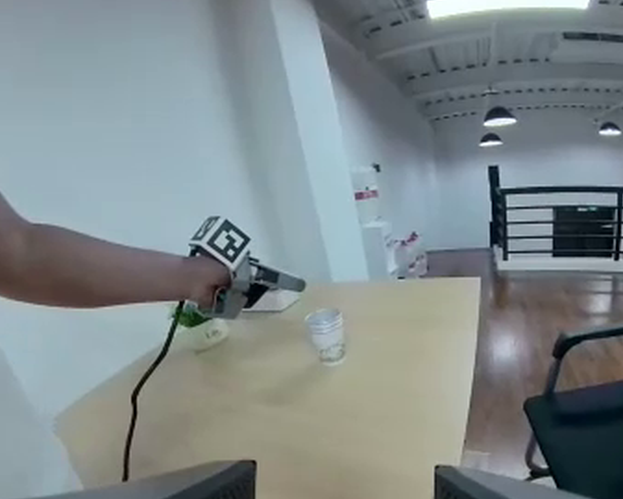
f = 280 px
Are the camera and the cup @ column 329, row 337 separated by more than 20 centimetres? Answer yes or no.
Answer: yes
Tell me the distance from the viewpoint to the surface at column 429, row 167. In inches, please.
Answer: 193.0
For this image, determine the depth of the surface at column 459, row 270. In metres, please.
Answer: 3.151
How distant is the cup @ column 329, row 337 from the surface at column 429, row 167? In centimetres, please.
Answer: 514.0
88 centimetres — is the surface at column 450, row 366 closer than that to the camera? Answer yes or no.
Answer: yes
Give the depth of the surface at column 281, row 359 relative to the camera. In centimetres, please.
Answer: 59.6
